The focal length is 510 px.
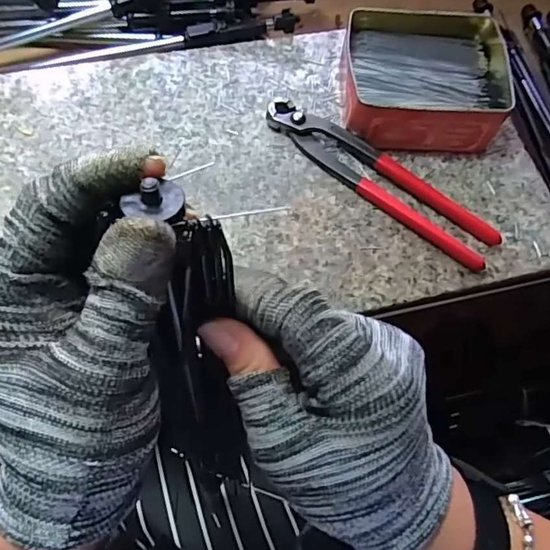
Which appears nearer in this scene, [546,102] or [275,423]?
[275,423]

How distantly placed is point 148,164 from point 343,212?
0.24 meters

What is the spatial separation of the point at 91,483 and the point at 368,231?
268 mm

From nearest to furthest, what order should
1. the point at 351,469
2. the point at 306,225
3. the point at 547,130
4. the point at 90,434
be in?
the point at 90,434
the point at 351,469
the point at 306,225
the point at 547,130

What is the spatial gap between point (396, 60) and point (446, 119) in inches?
2.64

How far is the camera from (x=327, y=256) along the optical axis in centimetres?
36.3

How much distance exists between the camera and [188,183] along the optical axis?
37.7cm

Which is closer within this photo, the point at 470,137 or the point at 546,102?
the point at 470,137

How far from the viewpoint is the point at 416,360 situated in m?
0.18

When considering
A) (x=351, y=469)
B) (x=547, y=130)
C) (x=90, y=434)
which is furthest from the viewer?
(x=547, y=130)

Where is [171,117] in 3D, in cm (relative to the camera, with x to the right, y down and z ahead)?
(-8.2, -12.5, 40.3)

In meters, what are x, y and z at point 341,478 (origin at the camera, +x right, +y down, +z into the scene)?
(0.022, 0.069, 0.173)

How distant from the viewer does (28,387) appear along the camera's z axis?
0.495 feet

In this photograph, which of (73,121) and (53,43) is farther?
(53,43)

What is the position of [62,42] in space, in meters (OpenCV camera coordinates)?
(-0.186, -0.203, 0.444)

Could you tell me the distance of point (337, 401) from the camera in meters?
0.17

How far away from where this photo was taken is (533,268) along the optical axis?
36.8cm

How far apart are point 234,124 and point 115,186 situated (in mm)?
266

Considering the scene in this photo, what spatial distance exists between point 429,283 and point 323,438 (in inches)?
8.37

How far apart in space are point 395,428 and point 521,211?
0.936 ft

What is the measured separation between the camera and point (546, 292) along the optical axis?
0.91 metres

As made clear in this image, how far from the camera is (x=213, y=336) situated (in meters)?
0.19

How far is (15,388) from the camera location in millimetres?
152
